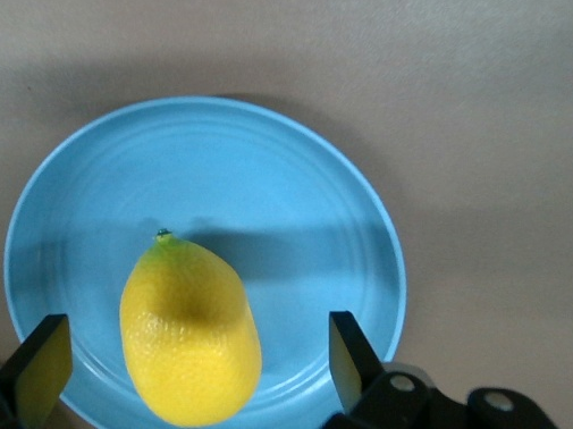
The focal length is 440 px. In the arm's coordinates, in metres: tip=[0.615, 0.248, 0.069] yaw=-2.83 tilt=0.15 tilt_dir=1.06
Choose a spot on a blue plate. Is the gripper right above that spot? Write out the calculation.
Blue plate: at (222, 173)
Going straight down, the gripper lands at: (212, 277)
Offset right in the image ≈ 0.002 m
Offset up in the image ≈ 0.038 m
Image right, in the arm's axes = (cos(yaw), sin(yaw)) = (cos(-2.83), sin(-2.83)) = (-0.952, -0.307)
Image up, in the arm's axes = (-sin(yaw), cos(yaw)) = (0.307, -0.952)
Move = offset right · image right + offset up · image up = 0.002 · (-0.952, -0.307) + 0.038 · (0.307, -0.952) = (0.010, -0.037) m
Goal = tip + move = (0.615, 0.248) + (0.010, -0.037) = (0.625, 0.211) m
Length of the move = √(0.010² + (-0.037)²) = 0.038 m
Lined up (within 0.02 m)? 0.038 ≥ 0.02, so no
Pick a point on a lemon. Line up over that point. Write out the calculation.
Lemon: at (193, 355)
Going straight down, the gripper lands at: (212, 277)
Offset right in the image ≈ -0.005 m
Offset up in the image ≈ -0.026 m
Image right, in the arm's axes = (cos(yaw), sin(yaw)) = (cos(-2.83), sin(-2.83)) = (-0.952, -0.307)
Image up, in the arm's axes = (-sin(yaw), cos(yaw)) = (0.307, -0.952)
Move = offset right · image right + offset up · image up = -0.005 · (-0.952, -0.307) + (-0.026) · (0.307, -0.952) = (-0.003, 0.026) m
Goal = tip + move = (0.615, 0.248) + (-0.003, 0.026) = (0.612, 0.274) m
Length of the move = √((-0.003)² + 0.026²) = 0.026 m
Lined up to begin with (within 0.02 m)? 0.026 ≥ 0.02, so no
